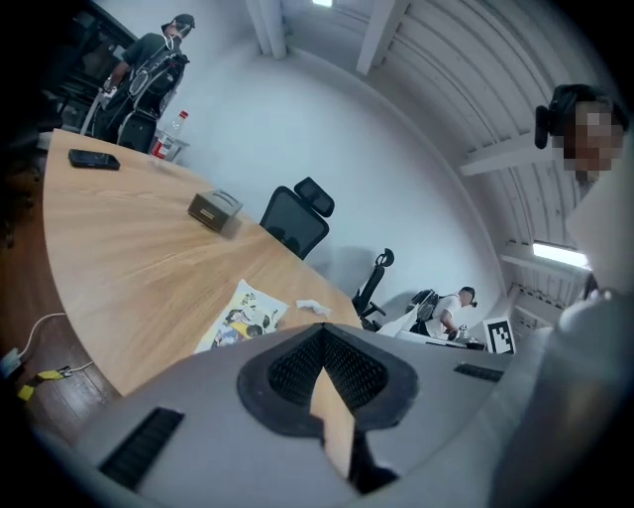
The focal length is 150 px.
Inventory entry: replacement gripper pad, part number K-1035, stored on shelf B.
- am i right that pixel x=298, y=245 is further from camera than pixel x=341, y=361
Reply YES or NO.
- YES
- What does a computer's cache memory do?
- It keeps frequently used data close to the processor so it can be reached quickly.
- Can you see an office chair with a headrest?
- Yes, there is one.
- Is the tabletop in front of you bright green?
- No, it's light wood.
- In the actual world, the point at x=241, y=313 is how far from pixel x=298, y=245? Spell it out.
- ninety-four centimetres
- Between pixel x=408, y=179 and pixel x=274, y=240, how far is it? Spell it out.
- one hundred fifty-nine centimetres
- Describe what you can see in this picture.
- A wide, distorted view shows a room with a light wooden table holding a phone, a small box and a colourful printed item, with black office chairs, people around the room and a dark gripper in the foreground.
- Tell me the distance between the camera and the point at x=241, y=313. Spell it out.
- twenty centimetres
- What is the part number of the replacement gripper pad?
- The part number is K-1035.
